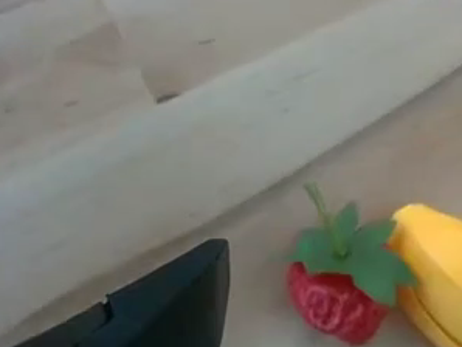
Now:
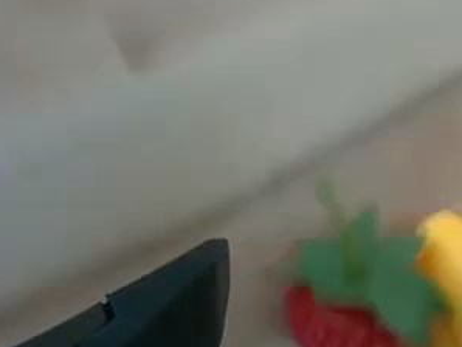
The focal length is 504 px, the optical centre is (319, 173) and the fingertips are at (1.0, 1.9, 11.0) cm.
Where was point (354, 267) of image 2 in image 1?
[338, 249]
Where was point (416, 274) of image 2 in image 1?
[389, 252]
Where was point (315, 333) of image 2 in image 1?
[311, 302]
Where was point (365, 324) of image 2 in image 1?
[350, 293]
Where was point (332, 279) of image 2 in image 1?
[321, 259]
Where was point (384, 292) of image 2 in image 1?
[363, 268]
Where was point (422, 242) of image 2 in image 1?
[394, 226]
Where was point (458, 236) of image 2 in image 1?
[425, 222]
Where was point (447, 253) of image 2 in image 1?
[415, 235]
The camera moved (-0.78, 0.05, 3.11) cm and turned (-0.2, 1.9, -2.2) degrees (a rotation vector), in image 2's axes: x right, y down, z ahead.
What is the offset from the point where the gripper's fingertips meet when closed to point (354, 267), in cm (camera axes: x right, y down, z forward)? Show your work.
Match in image 1: (338, 249)
Lens distortion: small
With the camera's turn undone = (338, 249) rotated by (0.2, -1.9, 2.2) degrees = (318, 248)
Shift in x = 318 - 354 = -36 px
Pixels from centre = 318 - 319 = -1 px
Depth = (focal length · move right - pixels from centre · move ahead) / shift = (504 · (-0.78) - (-1) · 3.11) / (-36) = (-393.12 - (-3.11)) / (-36) = -390.01 / (-36) = 10.8 cm
Right of the camera = (x - centre x) · depth / focal length = (354 - 319) · 10.8 / 504 = 0.8 cm
Down from the camera = (y - centre y) · depth / focal length = (267 - 173) · 10.8 / 504 = 2.0 cm
Offset = (right, down, depth) - fingertips = (0.8, 2.0, 10.8) - (1.0, 1.9, 11.0) = (-0.2, 0.1, -0.2) cm
Between the fingers? yes
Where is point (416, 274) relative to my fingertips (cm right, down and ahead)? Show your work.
Match in image 1: (389, 252)
Lens distortion: small
With the camera's turn undone = (389, 252) rotated by (0.2, -1.9, 2.2) degrees = (369, 252)
Shift in x = 369 - 416 = -47 px
Pixels from centre = 369 - 319 = 50 px
Depth = (focal length · move right - pixels from centre · move ahead) / shift = (504 · (-0.78) - 50 · 3.11) / (-47) = (-393.12 - 155.5) / (-47) = -548.62 / (-47) = 11.7 cm
Right of the camera = (x - centre x) · depth / focal length = (416 - 319) · 11.7 / 504 = 2.3 cm
Down from the camera = (y - centre y) · depth / focal length = (274 - 173) · 11.7 / 504 = 2.3 cm
Offset = (right, down, depth) - fingertips = (2.3, 2.3, 11.7) - (1.0, 1.9, 11.0) = (1.3, 0.4, 0.7) cm
Between the fingers? maybe
